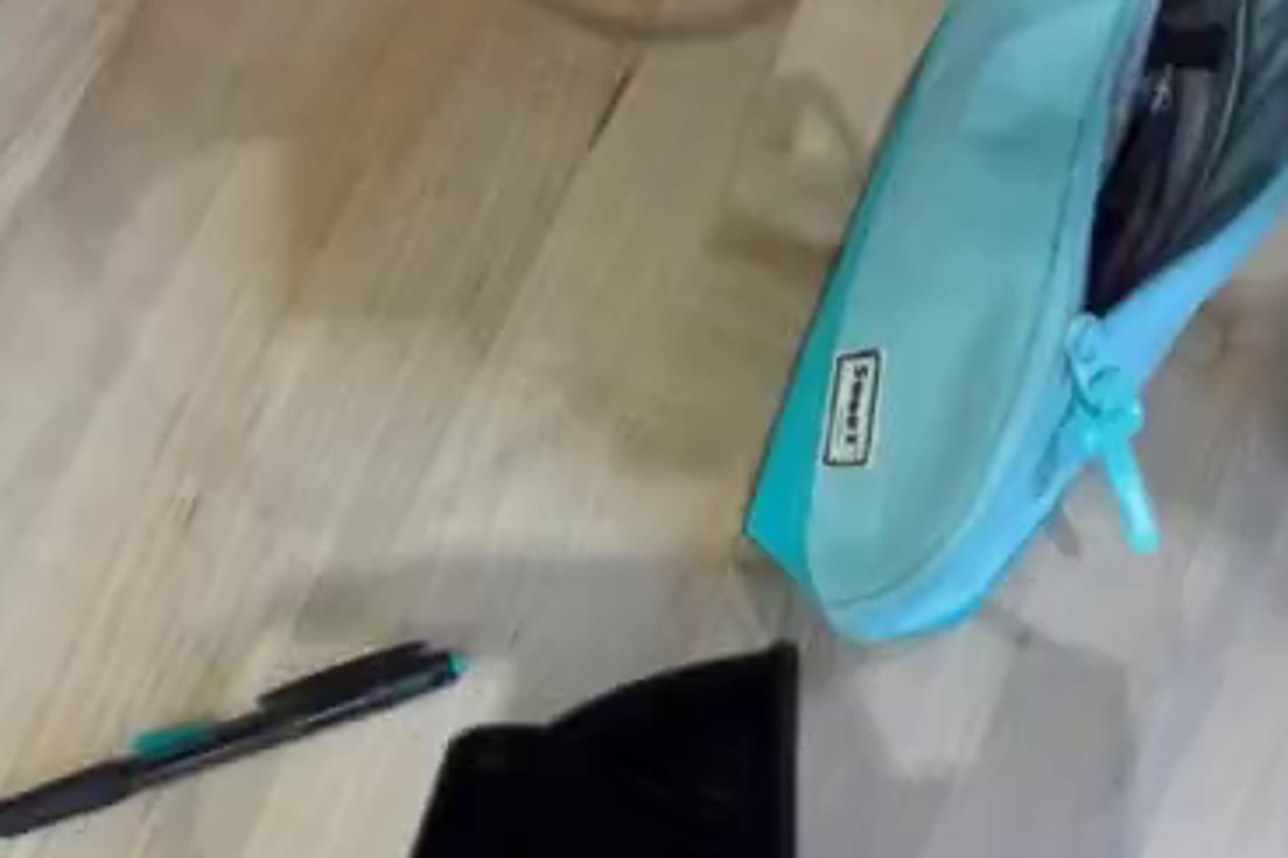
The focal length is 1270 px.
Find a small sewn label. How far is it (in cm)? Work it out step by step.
Pixel: (855, 386)
Edges: (847, 462), (859, 351)
Size in pixels = √((859 − 847)² + (462 − 351)²) = 112 px
Real size ≈ 3.2 cm
Depth = focal length × real size / size in pixels = 1270 × 3.2 / 112 = 36.3 cm
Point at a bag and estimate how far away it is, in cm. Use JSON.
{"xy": [1118, 110], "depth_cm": 33.1}
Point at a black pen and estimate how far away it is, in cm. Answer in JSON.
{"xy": [372, 684], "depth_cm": 36.2}
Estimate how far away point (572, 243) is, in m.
0.392
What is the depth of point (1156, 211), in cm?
37.1
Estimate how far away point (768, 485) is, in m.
0.375
